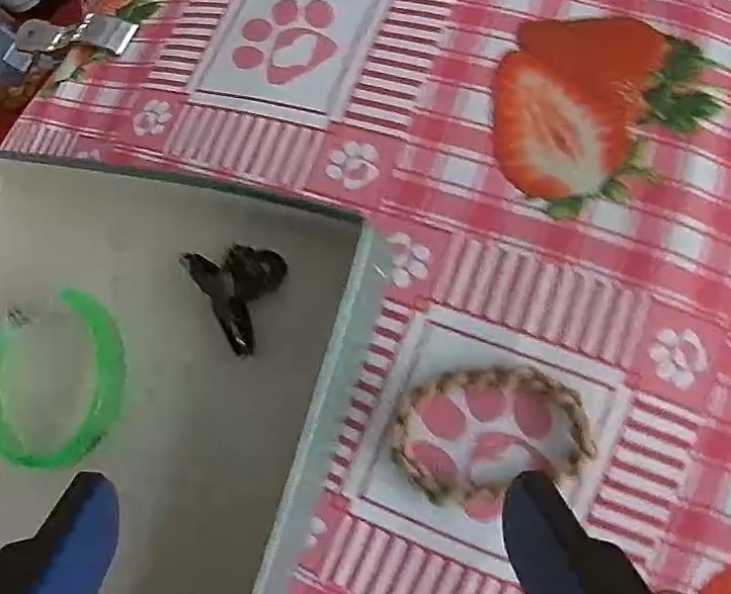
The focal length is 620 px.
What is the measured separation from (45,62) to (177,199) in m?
0.200

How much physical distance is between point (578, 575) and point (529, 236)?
136mm

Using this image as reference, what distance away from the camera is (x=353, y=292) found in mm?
175

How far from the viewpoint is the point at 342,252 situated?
0.674 feet

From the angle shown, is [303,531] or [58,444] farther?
[58,444]

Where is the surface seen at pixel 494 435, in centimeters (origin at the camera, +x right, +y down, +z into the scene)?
(4.1, 4.3, 18.9)

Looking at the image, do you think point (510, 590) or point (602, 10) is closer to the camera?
point (510, 590)

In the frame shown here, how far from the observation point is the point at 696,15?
0.651ft

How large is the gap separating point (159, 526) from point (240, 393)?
59mm

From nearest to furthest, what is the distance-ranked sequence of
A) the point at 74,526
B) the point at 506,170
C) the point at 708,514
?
the point at 74,526, the point at 708,514, the point at 506,170

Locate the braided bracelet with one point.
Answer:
[492,436]

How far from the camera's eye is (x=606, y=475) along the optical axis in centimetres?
17.8

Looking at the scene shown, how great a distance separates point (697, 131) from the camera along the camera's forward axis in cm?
19.1

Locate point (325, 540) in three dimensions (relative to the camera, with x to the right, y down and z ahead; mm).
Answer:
(-12, 81, 195)

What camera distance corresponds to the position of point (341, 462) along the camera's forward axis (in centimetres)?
20.0

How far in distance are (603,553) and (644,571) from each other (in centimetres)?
10.8

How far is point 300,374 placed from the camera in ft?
0.666

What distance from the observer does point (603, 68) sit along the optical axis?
0.205 m

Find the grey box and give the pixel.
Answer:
[325, 380]
